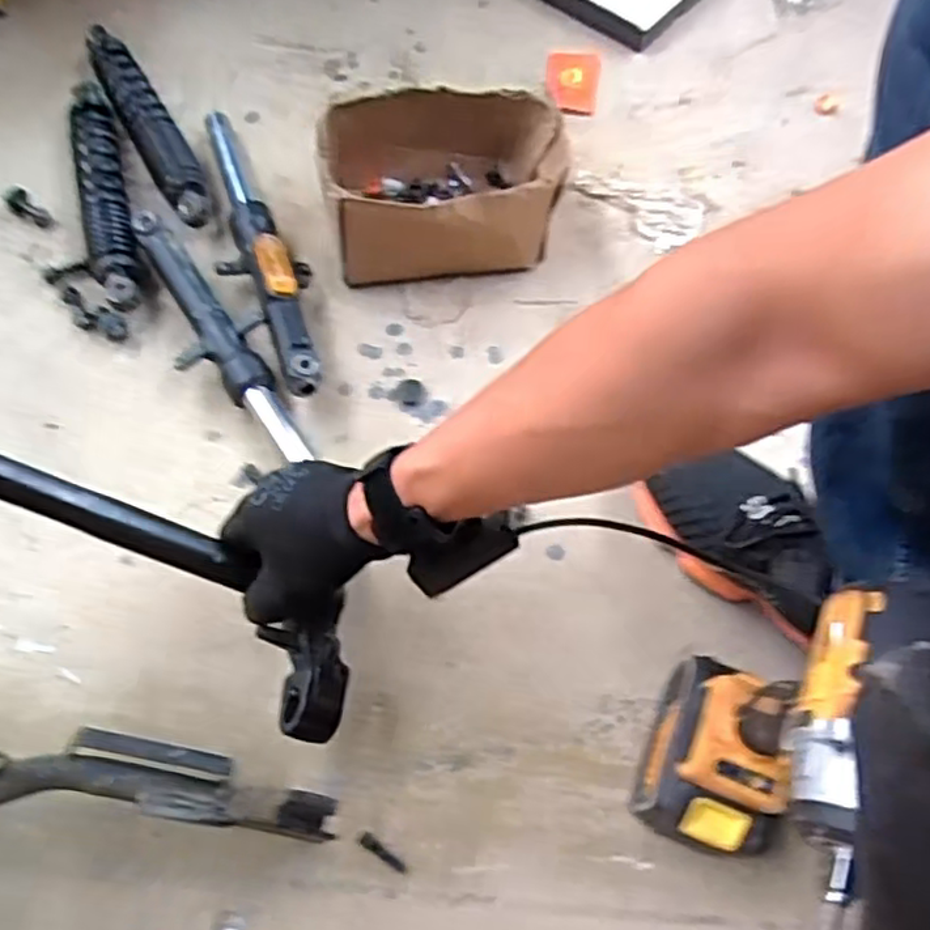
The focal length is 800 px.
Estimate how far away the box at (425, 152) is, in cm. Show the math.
Edge pixels: (318, 169), (570, 169)
Real size: about 23.1 cm
Size in pixels = 570 - 318 = 252 px
Depth = focal length * real size / size in pixels = 800 * 23.1 / 252 = 73.3 cm
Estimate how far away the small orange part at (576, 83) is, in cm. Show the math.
Edge pixels: (573, 51), (573, 114)
Real size: about 6.7 cm
Size in pixels = 114 - 51 = 63 px
Depth = focal length * real size / size in pixels = 800 * 6.7 / 63 = 85.1 cm
